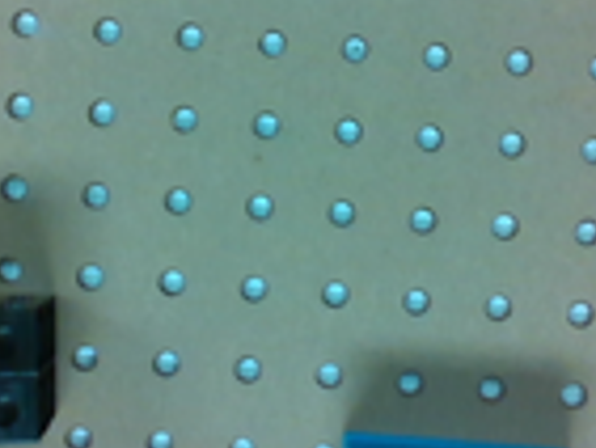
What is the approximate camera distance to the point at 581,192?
0.403 metres

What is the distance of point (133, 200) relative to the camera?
0.399m

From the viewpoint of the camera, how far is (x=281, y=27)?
15.58 inches

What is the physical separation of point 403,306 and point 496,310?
0.029 m

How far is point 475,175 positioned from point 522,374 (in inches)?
2.49

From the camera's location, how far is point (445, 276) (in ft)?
1.324

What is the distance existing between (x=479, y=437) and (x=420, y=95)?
108 mm

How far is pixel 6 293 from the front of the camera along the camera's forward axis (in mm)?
400

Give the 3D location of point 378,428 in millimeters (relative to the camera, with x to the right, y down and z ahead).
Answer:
(25, 64, 407)

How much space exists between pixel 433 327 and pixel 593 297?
0.050m

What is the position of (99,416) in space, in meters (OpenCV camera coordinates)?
(-0.062, 0.060, 0.404)

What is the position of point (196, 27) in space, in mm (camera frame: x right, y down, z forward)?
(-31, -61, 396)

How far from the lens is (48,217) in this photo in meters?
0.398

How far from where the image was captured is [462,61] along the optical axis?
0.398m

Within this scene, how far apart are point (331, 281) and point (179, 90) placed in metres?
0.075

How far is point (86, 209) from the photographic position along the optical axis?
1.307ft

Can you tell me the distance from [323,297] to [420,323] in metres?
0.031

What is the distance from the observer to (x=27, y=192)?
39.8 centimetres
